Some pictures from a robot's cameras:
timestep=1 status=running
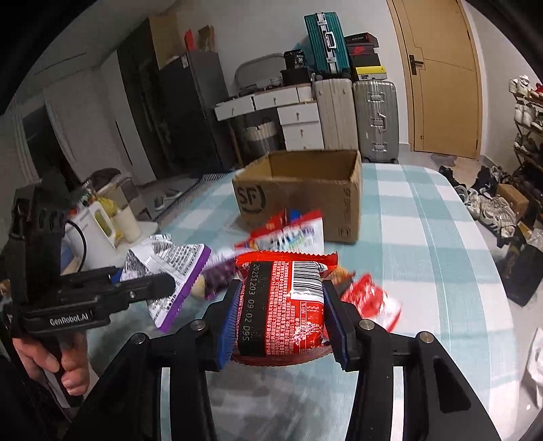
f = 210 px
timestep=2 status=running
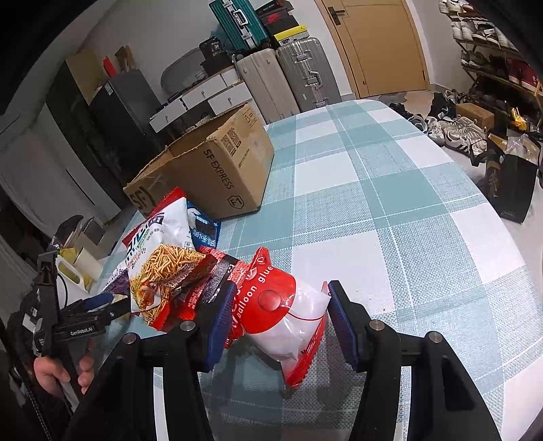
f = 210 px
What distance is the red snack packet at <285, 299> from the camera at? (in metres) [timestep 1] 0.10
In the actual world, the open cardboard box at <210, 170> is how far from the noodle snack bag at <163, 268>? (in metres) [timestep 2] 0.13
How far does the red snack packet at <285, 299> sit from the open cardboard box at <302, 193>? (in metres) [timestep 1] 0.23
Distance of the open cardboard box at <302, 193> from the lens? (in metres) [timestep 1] 0.32
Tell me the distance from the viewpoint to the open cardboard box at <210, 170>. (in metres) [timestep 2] 0.23
